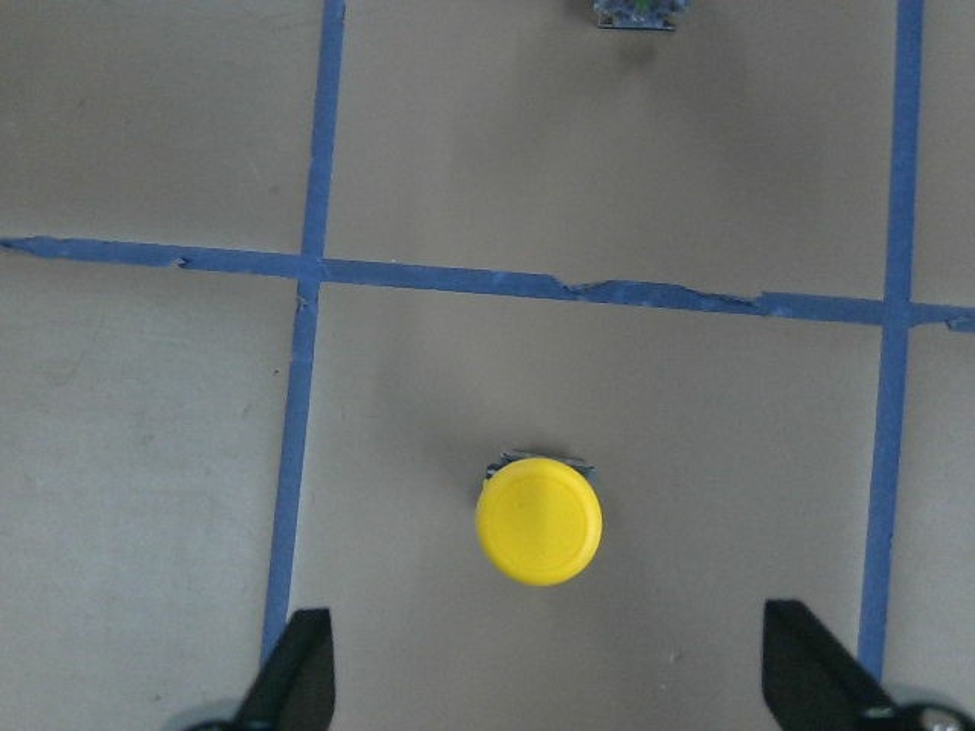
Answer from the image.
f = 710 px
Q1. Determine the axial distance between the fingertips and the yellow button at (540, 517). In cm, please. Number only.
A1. 8.9

